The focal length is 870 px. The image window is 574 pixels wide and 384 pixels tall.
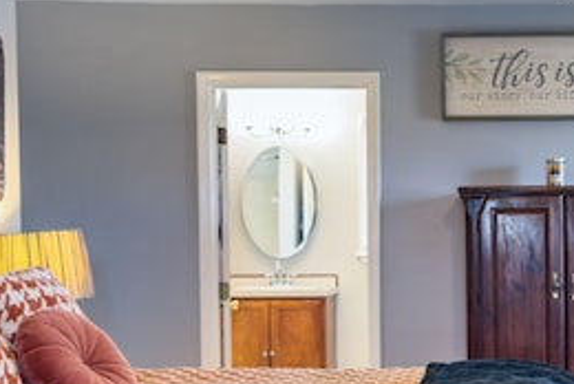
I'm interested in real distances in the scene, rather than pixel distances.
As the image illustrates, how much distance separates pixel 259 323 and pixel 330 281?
0.70m

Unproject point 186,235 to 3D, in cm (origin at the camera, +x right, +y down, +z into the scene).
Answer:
(-49, 22, 453)

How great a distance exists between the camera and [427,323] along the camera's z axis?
14.2 feet

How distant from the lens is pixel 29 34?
4.69 m

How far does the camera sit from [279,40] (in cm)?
452

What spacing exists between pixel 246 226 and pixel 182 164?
1.60 m

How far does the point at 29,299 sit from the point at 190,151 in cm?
224

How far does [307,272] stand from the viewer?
599 cm

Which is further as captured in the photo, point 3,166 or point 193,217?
point 193,217

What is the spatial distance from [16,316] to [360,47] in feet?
8.64

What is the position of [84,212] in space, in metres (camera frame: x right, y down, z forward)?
(-0.98, 0.12, 4.60)

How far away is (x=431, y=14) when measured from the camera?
14.6 ft

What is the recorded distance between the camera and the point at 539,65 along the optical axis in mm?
4311

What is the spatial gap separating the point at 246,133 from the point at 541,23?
2.41 metres

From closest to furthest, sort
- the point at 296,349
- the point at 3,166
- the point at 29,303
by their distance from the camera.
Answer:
the point at 29,303
the point at 3,166
the point at 296,349

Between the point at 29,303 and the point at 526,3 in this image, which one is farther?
the point at 526,3

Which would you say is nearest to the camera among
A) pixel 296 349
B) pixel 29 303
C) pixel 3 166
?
pixel 29 303

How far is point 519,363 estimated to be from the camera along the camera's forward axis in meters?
2.48

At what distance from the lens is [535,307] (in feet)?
12.7

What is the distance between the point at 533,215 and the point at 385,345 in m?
1.04

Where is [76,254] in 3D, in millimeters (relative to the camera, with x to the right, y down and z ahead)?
(-779, 247, 3482)

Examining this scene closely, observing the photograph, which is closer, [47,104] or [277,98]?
[47,104]

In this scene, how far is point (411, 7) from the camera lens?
4447 mm
